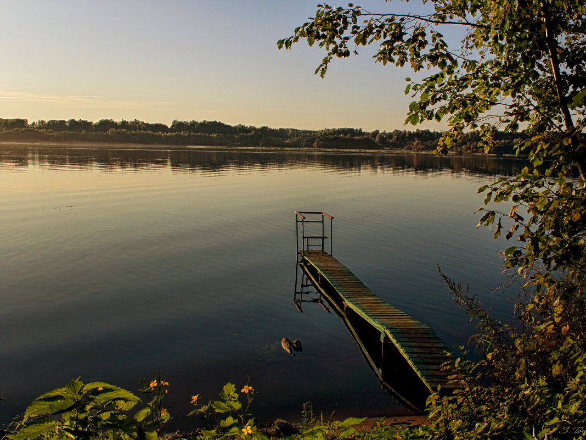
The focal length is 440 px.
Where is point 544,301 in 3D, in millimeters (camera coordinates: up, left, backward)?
(-924, -2835, -4893)

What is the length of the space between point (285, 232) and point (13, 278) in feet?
55.8

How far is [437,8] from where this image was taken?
6066mm

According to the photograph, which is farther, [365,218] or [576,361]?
[365,218]

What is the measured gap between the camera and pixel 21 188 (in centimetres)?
4900

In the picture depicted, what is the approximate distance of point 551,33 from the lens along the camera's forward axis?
4.90m

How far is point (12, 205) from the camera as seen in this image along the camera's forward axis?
1491 inches

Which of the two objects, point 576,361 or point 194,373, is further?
point 194,373

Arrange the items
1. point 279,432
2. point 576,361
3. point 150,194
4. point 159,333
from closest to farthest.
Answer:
point 576,361
point 279,432
point 159,333
point 150,194

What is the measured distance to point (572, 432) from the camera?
437cm

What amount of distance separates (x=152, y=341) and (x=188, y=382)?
2949 mm

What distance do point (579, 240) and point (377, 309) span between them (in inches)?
411

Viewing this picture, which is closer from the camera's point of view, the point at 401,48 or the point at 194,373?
the point at 401,48

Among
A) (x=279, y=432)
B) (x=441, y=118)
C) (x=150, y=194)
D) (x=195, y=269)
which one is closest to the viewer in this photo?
(x=441, y=118)

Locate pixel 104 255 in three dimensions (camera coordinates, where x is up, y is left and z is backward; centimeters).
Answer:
(-193, 1033, -2400)

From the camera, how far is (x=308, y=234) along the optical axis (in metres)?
30.3

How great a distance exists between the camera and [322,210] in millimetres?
40724

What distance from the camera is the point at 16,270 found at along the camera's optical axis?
21041 mm

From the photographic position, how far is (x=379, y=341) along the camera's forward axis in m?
15.3

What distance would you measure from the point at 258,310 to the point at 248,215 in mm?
19858

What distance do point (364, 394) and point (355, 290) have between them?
5.57 metres

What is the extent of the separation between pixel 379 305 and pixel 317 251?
28.2ft

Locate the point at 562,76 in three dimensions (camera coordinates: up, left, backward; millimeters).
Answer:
(1725, -3237, -5198)
